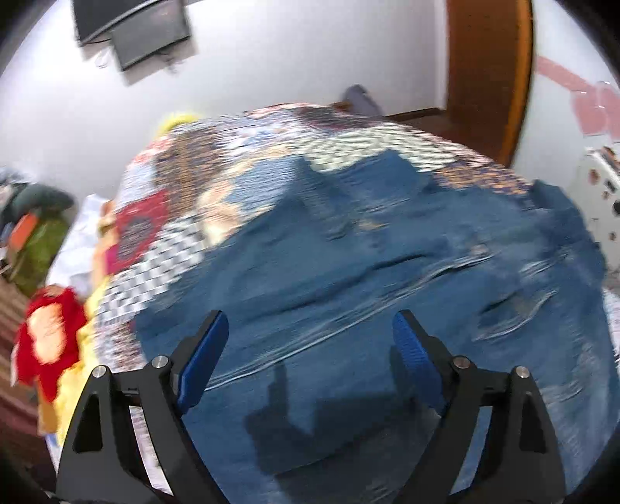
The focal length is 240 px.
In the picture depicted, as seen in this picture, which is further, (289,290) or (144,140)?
(144,140)

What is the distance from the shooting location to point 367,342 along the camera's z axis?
19.2 centimetres

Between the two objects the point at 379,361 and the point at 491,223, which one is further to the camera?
the point at 491,223

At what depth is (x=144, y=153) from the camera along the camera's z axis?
0.527 metres

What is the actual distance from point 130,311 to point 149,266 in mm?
75

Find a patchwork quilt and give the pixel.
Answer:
[217, 171]

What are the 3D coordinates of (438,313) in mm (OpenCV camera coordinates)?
(120, 60, 196)

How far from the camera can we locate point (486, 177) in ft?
1.013

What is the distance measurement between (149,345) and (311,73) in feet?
5.096

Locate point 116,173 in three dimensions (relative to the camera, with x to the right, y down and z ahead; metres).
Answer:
(-1.175, -0.463, 1.028)

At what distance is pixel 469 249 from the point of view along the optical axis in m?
0.232

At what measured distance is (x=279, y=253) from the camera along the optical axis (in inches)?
9.76

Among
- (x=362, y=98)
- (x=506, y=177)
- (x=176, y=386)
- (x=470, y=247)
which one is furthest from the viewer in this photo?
(x=362, y=98)

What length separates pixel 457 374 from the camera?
62mm

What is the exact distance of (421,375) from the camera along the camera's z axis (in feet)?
0.248

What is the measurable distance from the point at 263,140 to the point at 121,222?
37.7cm

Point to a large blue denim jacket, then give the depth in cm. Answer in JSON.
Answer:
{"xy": [349, 279], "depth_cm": 22.8}

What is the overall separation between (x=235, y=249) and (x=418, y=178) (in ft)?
0.811

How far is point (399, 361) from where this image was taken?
0.175m
